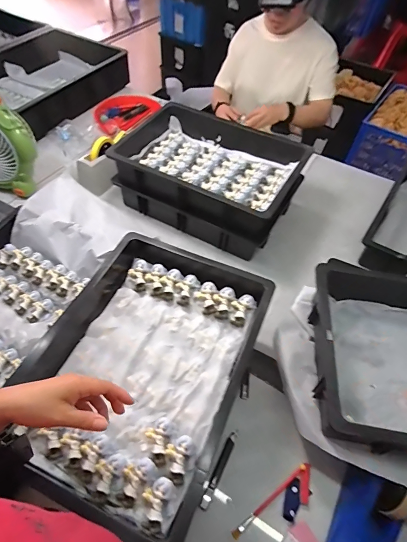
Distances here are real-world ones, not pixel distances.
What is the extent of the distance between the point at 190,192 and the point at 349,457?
1.978 ft

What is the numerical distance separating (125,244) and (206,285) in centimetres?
18.9

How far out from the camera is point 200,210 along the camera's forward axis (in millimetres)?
830

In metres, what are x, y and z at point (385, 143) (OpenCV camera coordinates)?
(1.121, -0.786, 2.224)

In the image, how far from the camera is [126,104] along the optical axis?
5.523ft

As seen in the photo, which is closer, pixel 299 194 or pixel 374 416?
pixel 374 416

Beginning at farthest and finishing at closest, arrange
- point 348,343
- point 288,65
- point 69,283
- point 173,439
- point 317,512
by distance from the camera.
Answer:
1. point 288,65
2. point 69,283
3. point 348,343
4. point 317,512
5. point 173,439

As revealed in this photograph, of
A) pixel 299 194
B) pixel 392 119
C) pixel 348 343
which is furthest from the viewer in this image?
pixel 392 119

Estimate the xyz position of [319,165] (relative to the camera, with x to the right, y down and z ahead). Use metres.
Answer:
(0.385, -0.353, 1.185)

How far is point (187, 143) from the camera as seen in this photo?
1069 millimetres

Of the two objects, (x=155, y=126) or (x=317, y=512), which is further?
(x=155, y=126)

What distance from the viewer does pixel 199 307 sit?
2.126 ft

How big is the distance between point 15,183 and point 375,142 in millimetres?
2113

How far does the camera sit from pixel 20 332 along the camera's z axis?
71.7 centimetres

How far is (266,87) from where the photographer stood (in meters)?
1.433

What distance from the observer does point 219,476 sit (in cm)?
56.1

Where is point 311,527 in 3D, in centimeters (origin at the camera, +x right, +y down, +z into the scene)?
(16.8, 40.2, 51.8)

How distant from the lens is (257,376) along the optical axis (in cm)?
67.7

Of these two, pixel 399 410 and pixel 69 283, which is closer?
pixel 399 410

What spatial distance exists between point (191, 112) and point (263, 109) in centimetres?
25.9

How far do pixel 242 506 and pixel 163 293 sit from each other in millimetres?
391

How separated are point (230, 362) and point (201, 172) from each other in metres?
0.590

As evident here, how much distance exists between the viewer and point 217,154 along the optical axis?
102.8 cm
